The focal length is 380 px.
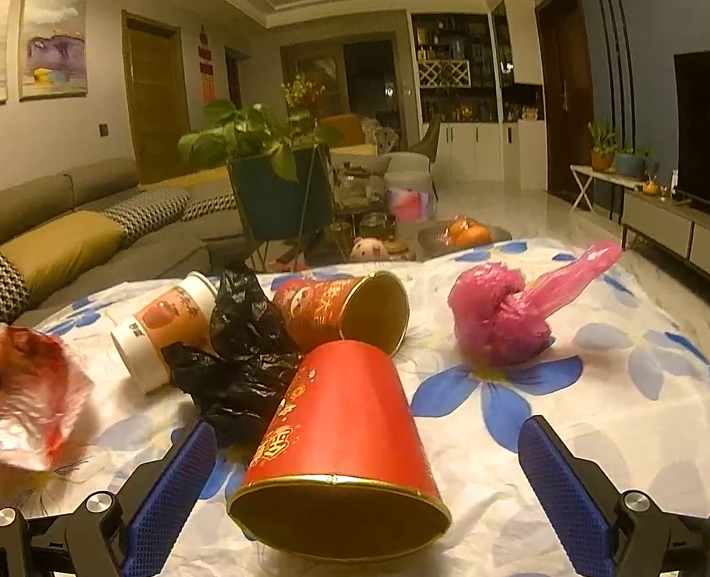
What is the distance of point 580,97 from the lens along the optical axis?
2837 mm

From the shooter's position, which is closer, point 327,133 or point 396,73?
point 327,133

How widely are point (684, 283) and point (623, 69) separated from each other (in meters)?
1.745

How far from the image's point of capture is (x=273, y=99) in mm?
4712

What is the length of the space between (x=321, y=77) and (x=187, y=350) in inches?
206.59

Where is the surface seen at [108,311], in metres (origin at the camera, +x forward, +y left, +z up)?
(0.371, 0.285, -0.020)

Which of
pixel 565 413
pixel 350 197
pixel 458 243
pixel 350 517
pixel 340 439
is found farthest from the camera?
pixel 350 197

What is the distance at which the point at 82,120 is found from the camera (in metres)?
1.798

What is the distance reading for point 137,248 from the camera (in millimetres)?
1535

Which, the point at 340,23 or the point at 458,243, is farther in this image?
the point at 340,23

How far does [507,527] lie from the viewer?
12.2 cm

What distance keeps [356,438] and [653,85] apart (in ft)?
9.564

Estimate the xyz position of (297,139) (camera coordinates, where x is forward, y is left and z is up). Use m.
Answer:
(0.585, 0.095, 0.246)

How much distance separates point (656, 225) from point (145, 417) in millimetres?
2230

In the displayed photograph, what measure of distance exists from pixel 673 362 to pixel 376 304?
210 millimetres

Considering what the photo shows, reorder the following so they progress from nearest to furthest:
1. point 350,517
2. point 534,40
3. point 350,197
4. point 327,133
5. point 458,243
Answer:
point 350,517 → point 327,133 → point 458,243 → point 350,197 → point 534,40

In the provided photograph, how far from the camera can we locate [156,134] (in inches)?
107.47

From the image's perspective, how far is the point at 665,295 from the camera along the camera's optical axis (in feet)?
4.454

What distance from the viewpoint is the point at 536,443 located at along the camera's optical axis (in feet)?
0.301

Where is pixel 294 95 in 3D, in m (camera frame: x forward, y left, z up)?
(3.387, 0.605, 1.917)

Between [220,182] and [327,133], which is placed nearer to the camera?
[327,133]

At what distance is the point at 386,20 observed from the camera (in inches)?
160.24

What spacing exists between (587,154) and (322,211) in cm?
337.0
